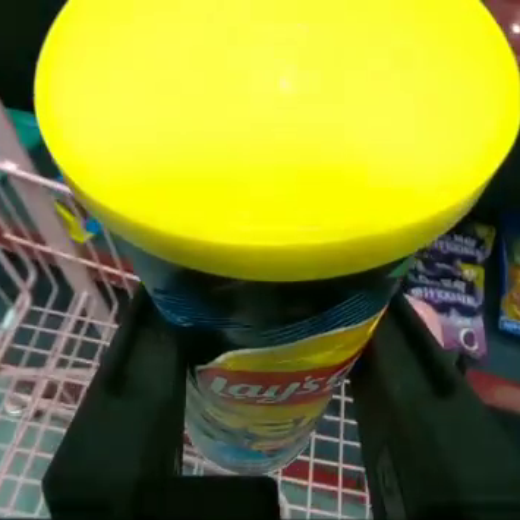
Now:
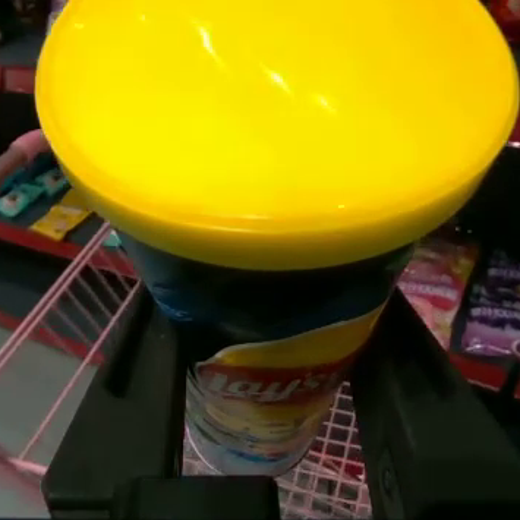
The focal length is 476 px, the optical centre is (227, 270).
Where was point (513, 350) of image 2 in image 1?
[461, 342]
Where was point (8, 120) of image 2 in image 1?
out of view
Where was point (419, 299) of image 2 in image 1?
hidden
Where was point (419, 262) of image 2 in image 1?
hidden
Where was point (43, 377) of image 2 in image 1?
out of view
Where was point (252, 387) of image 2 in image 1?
on the gripper
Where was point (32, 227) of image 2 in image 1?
out of view
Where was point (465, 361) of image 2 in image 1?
hidden
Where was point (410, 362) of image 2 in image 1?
on the gripper
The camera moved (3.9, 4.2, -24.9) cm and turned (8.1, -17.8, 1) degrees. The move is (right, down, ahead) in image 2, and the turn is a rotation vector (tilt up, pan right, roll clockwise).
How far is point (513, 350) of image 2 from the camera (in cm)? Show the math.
Match in image 1: (461, 342)
Lens distortion: small
With the camera's turn undone = (461, 342) rotated by (-8.1, 17.8, -1) degrees = (704, 434)
Disparity in x = 704 - 513 = 191 px
Pixels from centre = 704 - 227 = 477 px
Depth = (focal length * move right - pixels from centre * move ahead) / disparity = (476 * 3.9 - 477 * (-24.9)) / 191 = (1856.4 - (-11877.3)) / 191 = 13733.7 / 191 = 71.9 cm
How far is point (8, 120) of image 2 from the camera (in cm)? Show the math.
Match in image 1: out of view, so can't triangulate
Depth ≈ 139.6 cm
